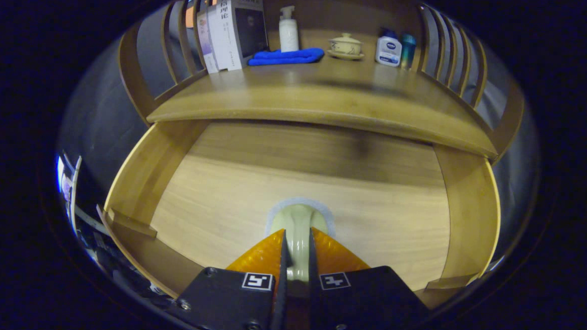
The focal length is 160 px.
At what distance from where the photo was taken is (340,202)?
0.622 ft

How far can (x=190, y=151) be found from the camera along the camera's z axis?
0.276m

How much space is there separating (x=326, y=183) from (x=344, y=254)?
12.8 cm

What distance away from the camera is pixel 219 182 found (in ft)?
0.739

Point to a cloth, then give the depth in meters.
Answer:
(286, 57), 0.248 meters

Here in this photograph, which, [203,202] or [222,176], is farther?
[222,176]

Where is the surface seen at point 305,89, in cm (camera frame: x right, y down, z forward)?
(1.2, -9.5, 16.1)

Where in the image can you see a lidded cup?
(346,46)

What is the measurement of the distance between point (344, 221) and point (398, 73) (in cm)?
35.3

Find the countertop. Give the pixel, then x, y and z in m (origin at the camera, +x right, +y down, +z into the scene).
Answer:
(325, 91), at (0.034, -0.091, 0.156)

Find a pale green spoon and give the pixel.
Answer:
(298,224)

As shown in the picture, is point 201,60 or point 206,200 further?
point 201,60

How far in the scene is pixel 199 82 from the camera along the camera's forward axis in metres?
0.250

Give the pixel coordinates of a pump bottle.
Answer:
[289, 30]

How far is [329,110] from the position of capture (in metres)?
0.130

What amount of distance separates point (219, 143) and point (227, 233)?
188mm

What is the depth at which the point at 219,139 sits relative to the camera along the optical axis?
28.7 centimetres

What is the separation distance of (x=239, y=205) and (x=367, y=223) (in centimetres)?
16.3

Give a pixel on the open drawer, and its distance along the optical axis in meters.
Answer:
(325, 184), 0.209 meters

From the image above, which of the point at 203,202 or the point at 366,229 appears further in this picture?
the point at 203,202

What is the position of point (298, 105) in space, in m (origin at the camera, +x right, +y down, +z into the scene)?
(0.004, -0.062, 0.137)

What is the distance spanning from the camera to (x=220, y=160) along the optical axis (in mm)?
253

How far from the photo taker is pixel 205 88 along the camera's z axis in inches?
8.41
